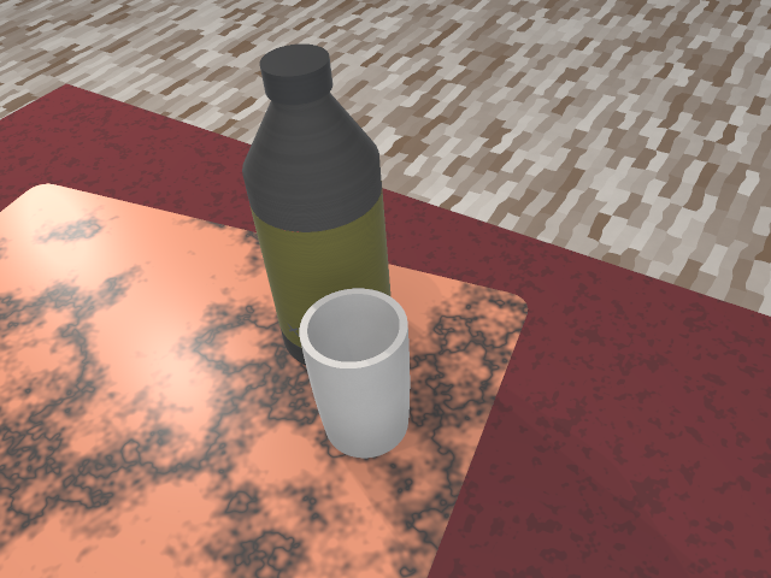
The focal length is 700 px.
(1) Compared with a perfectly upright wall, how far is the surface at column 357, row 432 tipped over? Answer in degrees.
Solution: 3 degrees
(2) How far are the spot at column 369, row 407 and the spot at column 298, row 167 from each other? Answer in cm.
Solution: 11 centimeters
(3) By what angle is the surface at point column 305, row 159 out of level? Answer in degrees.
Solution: 59 degrees
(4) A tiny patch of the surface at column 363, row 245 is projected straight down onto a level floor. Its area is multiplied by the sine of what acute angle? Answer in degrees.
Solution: 0 degrees
